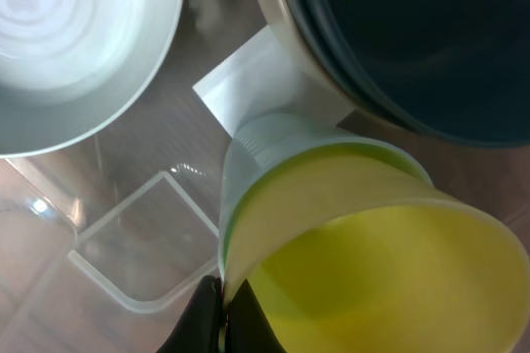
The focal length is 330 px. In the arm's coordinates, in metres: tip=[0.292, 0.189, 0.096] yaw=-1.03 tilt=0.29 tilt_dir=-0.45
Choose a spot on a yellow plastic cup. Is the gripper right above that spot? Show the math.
Yellow plastic cup: pixel (385, 270)
Where the gripper would land: (176, 192)
Error right in the image ≈ 0.075 m
Error up in the image ≈ -0.013 m
Image right, in the arm's axes = (cos(yaw), sin(yaw)) = (cos(-1.03), sin(-1.03)) = (0.515, -0.857)
Image up, in the arm's axes = (-sin(yaw), cos(yaw)) = (0.857, 0.515)
Move = error right × image right + error up × image up = 0.075 × (0.515, -0.857) + (-0.013) × (0.857, 0.515) = (0.027, -0.071) m
New position = tip + move = (0.292, 0.189) + (0.027, -0.071) = (0.319, 0.118) m
Distance to move = √(0.027² + (-0.071)²) = 0.076 m
Lined up (within 0.02 m)? 0.076 ≥ 0.02, so no
